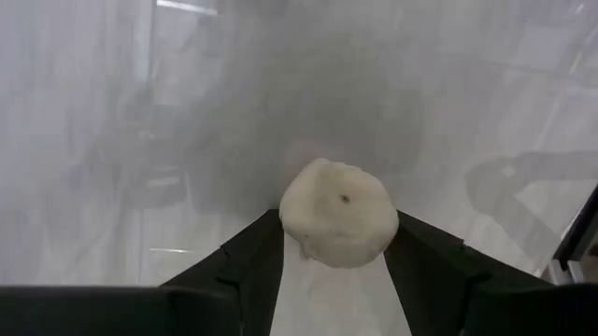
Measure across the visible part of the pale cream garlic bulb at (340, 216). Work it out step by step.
Physical size ≈ 3.3 cm
Edge pixels: (298, 174), (378, 254)
Size in the image = √((378 − 298)² + (254 − 174)²) = 113 px
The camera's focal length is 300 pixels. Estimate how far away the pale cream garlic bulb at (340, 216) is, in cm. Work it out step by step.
Depth = focal length × physical size / size in the image = 300 × 3.3 / 113 = 8.8 cm
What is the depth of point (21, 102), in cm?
8.1
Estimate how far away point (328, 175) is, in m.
0.090
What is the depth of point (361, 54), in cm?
8.7
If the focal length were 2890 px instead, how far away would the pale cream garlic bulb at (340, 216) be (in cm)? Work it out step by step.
Depth = focal length × physical size / size in the image = 2890 × 3.3 / 113 = 84.4 cm
